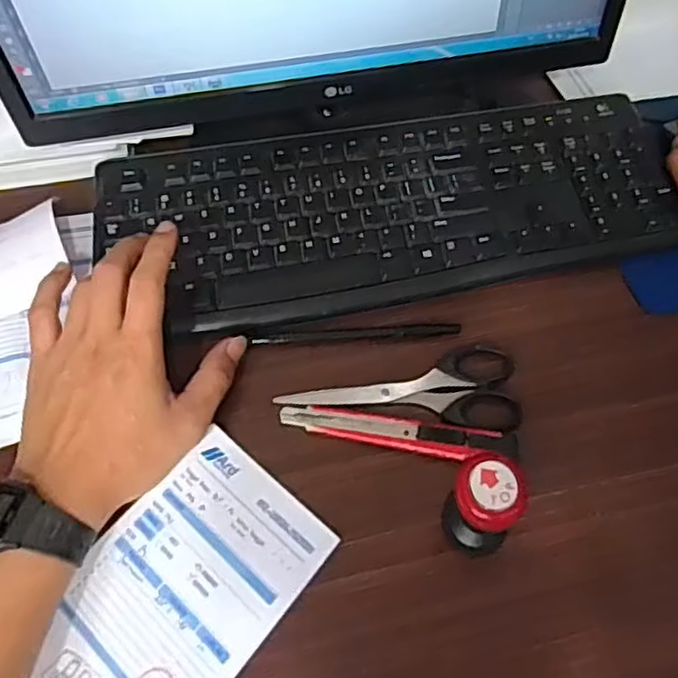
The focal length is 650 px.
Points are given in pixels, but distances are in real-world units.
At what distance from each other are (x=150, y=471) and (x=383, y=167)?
0.865 feet

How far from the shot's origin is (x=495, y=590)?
1.262 feet

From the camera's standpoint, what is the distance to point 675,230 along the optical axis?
1.512 feet

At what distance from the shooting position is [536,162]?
484 mm

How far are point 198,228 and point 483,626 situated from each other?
306 millimetres

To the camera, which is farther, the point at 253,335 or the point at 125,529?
the point at 253,335

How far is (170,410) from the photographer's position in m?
0.397

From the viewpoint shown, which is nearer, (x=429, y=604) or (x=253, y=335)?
(x=429, y=604)

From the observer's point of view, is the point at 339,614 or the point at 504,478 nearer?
the point at 504,478

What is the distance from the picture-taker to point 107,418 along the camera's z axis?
15.05 inches

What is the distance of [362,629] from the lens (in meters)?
0.381

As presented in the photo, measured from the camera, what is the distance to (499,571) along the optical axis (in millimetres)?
388

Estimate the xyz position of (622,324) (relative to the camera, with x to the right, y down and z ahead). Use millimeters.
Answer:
(200, -13, 449)

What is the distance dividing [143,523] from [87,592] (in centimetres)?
4.1

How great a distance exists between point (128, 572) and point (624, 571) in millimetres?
278

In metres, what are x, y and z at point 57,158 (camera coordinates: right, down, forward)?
(-0.224, -0.147, 0.510)

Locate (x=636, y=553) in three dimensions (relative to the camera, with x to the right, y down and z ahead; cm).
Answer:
(17.3, 11.9, 39.4)

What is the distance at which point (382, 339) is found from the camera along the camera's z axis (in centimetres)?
44.9

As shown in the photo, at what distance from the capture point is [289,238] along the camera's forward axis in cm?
46.5

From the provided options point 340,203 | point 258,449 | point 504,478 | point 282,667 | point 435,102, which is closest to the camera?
point 504,478

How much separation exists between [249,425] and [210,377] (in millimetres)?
39

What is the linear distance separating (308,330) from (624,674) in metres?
0.264

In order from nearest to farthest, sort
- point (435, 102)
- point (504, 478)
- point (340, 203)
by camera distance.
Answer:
point (504, 478) → point (340, 203) → point (435, 102)
